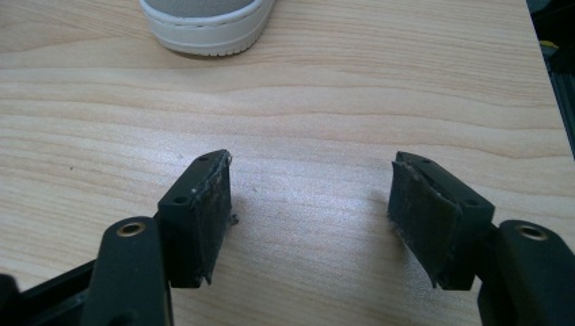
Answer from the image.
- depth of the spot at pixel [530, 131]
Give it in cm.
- 12.5 cm
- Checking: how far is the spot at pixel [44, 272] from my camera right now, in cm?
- 9.6 cm
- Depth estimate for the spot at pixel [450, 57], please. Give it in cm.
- 14.6 cm
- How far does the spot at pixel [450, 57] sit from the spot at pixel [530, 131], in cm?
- 5.0 cm
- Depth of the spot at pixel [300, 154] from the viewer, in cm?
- 11.9 cm
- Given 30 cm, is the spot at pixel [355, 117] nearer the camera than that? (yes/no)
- yes
